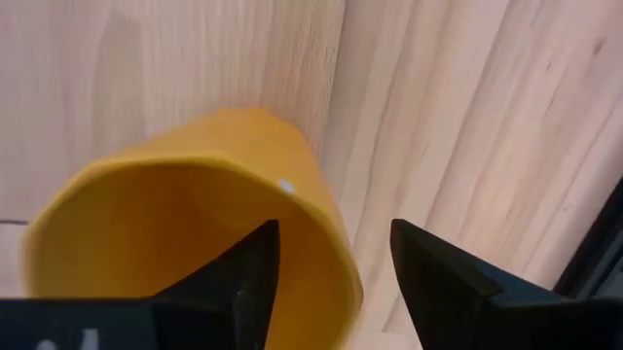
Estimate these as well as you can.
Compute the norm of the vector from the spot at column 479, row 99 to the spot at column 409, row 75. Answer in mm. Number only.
52

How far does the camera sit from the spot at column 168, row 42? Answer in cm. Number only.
17.6

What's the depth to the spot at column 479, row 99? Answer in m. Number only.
0.209

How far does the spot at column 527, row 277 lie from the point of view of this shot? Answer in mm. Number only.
274

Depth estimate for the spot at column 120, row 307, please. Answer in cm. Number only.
3.4

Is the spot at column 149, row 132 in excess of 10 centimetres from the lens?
Yes.

